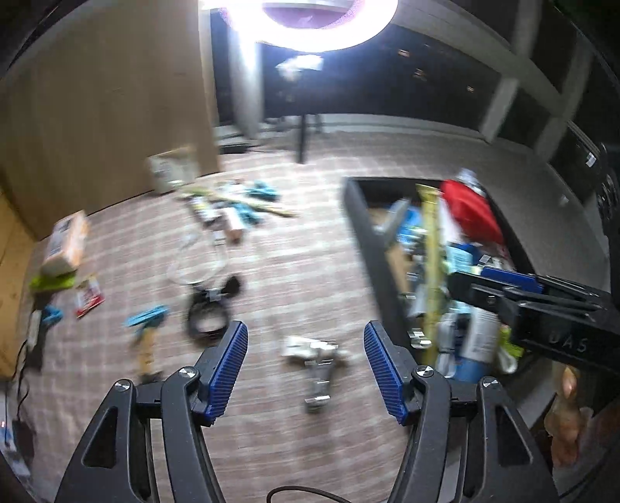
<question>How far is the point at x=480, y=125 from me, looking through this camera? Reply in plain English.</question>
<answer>The point at x=480, y=125 sits about 63.7 cm away.</answer>
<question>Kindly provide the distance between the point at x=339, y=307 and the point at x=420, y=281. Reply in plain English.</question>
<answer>Around 10.7 cm.</answer>
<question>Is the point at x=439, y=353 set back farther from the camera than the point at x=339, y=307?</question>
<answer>no</answer>
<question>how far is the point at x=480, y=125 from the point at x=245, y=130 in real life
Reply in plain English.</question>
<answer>88.2 cm</answer>
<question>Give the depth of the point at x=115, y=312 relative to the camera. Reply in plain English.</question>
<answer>I'd say 25.4 cm.</answer>
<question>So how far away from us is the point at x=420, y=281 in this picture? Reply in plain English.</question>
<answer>Approximately 27.3 cm.</answer>
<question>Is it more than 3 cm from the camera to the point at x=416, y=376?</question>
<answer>yes</answer>
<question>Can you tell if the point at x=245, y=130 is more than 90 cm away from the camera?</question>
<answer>no</answer>
